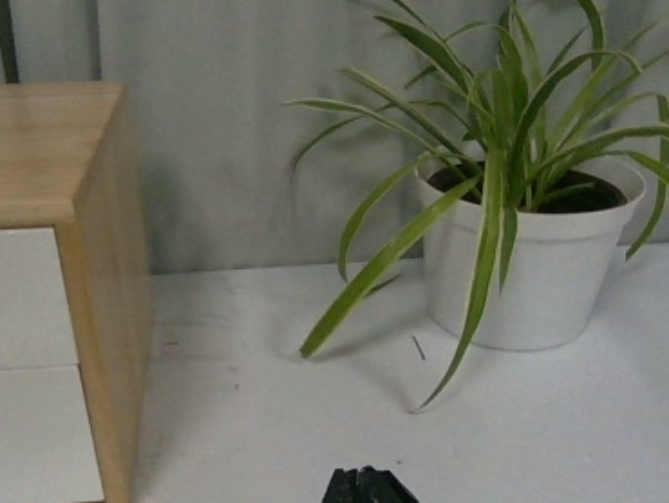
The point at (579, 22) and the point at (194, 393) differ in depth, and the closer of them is the point at (194, 393).
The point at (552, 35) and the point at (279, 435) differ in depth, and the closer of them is the point at (279, 435).
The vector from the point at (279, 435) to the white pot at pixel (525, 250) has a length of 249 mm.
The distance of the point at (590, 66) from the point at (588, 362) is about 261 mm.
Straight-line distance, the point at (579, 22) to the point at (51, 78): 483 mm.
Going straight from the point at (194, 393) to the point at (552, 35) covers 456 mm.
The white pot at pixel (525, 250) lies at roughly 605 mm from the camera.
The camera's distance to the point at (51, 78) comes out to 657 mm.
